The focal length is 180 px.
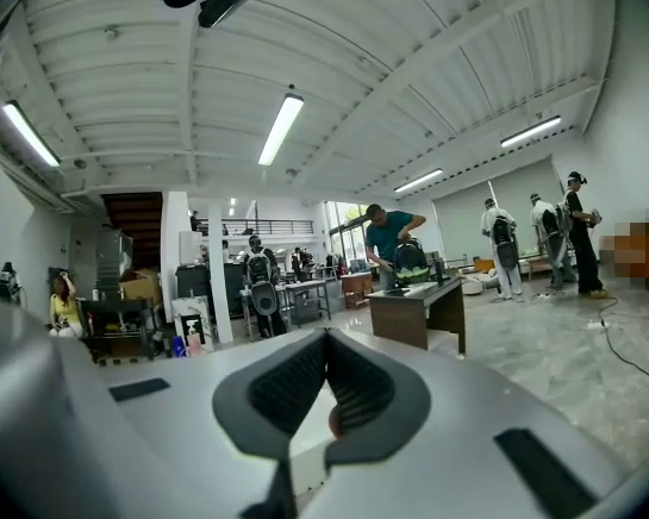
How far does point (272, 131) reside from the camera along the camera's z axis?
169.9 cm

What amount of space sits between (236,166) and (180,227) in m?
2.327

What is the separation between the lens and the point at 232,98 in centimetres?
139.5

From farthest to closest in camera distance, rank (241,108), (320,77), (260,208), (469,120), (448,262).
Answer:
1. (260,208)
2. (448,262)
3. (469,120)
4. (241,108)
5. (320,77)

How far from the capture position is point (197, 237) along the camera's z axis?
4.236m

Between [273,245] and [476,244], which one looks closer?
[476,244]

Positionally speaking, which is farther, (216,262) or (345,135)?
(216,262)

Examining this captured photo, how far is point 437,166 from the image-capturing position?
3420 millimetres

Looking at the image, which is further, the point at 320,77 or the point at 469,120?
the point at 469,120

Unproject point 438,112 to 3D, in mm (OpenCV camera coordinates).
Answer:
(1651, -2080, 1827)

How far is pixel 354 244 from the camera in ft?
20.175

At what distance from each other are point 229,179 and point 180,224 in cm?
191.2

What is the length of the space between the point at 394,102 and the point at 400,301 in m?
2.369

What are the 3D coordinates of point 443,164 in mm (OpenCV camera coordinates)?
(2778, -2156, 3382)

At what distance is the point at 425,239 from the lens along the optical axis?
16.246 feet

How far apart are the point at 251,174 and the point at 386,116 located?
8.347 feet

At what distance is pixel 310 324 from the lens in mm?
3450

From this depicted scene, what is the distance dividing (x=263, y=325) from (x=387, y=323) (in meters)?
2.025

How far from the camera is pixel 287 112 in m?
1.453

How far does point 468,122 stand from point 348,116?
2.054 meters

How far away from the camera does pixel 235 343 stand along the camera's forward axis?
2666mm

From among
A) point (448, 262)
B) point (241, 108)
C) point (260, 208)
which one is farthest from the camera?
point (260, 208)

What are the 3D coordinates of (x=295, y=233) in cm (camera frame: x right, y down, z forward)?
(-97.5, -86.4, 603.7)
